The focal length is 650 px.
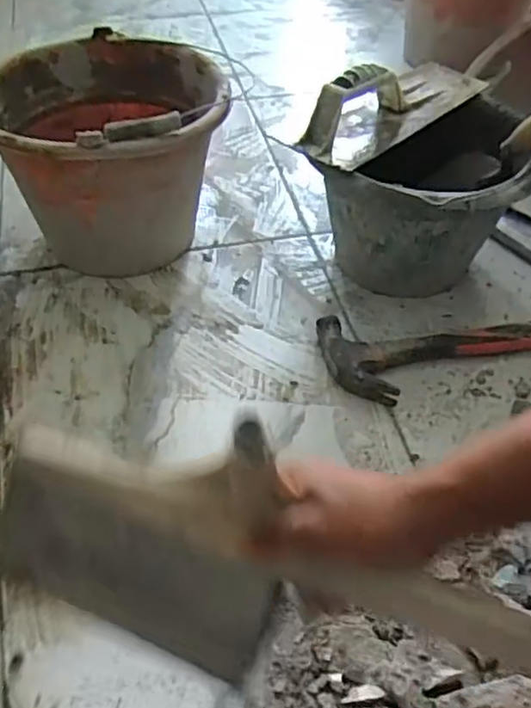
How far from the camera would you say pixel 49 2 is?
1588 millimetres

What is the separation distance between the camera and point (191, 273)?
829 millimetres

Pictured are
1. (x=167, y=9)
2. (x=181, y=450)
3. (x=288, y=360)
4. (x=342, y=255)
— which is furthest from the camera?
(x=167, y=9)

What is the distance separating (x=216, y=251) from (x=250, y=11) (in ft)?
3.038

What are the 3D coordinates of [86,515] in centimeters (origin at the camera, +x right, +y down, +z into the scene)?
(-12.8, 11.6, 45.9)

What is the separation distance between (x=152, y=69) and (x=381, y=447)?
565 millimetres

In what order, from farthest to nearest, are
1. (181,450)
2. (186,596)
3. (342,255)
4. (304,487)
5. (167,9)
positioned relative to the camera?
(167,9)
(342,255)
(181,450)
(186,596)
(304,487)

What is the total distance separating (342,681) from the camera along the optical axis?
18.33 inches

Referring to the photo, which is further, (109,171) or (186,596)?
(109,171)

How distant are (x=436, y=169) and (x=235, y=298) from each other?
0.887ft

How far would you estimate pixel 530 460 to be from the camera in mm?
350

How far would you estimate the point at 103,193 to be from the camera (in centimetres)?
71.4

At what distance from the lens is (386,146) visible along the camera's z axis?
71.1 cm

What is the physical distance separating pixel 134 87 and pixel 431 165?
40.2cm

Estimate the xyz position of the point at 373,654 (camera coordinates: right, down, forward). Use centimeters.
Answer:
(8.1, 22.4, 47.9)

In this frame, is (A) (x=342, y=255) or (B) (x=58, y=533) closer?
(B) (x=58, y=533)

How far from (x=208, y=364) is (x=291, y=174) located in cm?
41.2

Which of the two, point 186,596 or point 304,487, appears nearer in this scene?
point 304,487

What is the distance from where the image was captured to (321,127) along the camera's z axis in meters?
0.692

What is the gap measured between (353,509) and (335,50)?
1.208m

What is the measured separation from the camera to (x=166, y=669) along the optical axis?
485mm

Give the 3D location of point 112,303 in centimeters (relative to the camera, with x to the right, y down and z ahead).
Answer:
(-18.4, -6.0, 78.5)

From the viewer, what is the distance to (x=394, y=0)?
161.6cm
